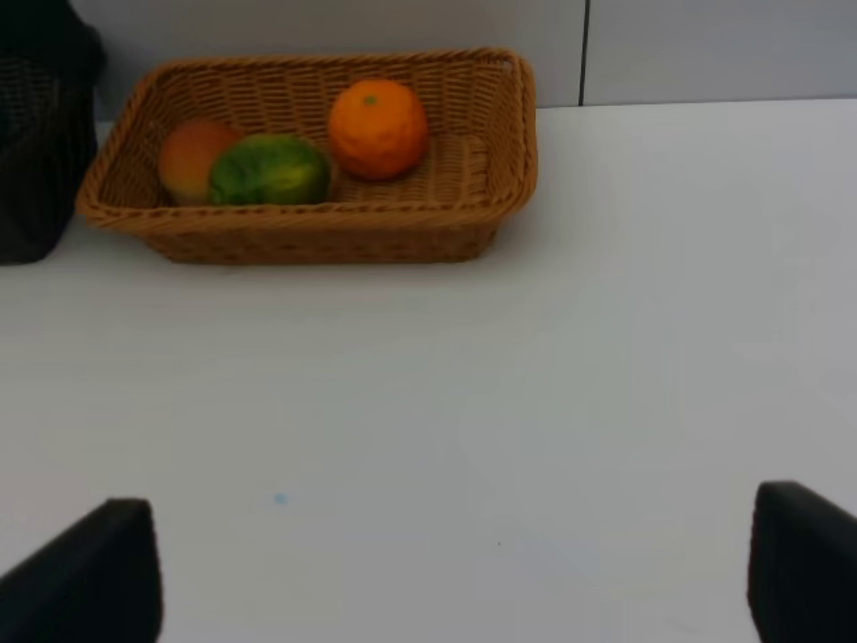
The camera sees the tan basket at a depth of 50 cm.
